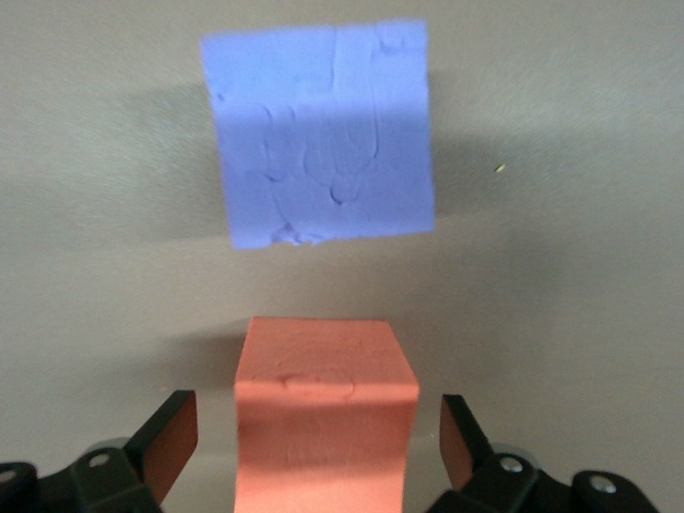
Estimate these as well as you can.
What width must the gripper clear to close on the purple-blue cube? -> Roughly 61 mm.
what's the real distance the orange block at [321, 413] to the purple-blue cube at [321, 134] -> Roughly 89 mm.
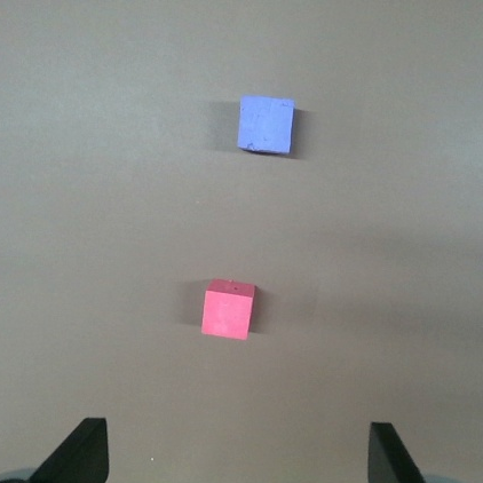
What width must the gripper clear to close on the red-pink cube at [227, 310]? -> Roughly 63 mm.
what's the real distance the purple-blue cube at [266, 125] to the red-pink cube at [227, 310] -> Roughly 231 mm.
